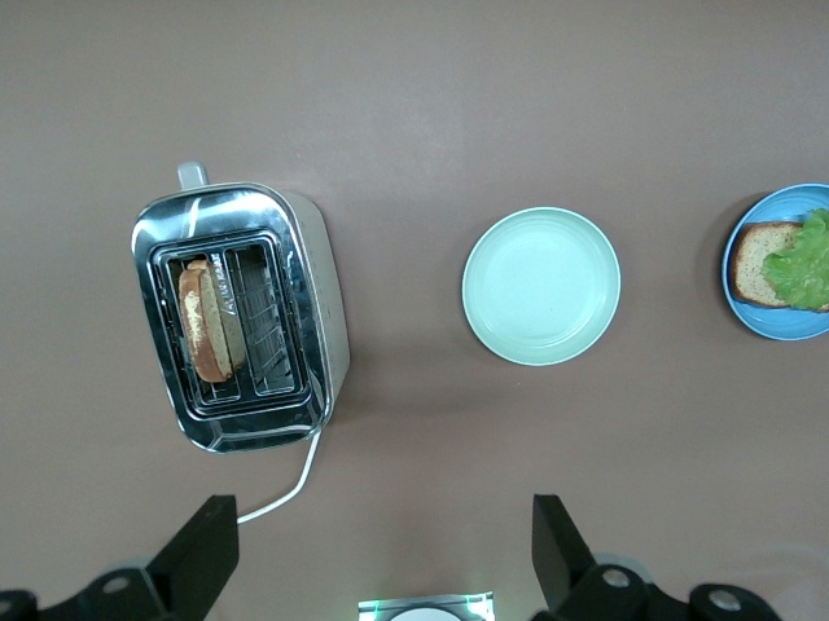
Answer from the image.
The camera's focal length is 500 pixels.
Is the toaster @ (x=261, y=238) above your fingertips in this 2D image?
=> yes
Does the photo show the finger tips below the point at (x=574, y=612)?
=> no
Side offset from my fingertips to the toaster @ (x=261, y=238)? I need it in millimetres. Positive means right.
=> -129
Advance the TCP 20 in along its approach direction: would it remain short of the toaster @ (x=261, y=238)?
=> no
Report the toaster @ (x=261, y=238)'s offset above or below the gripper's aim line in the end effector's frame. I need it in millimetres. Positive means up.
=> 106
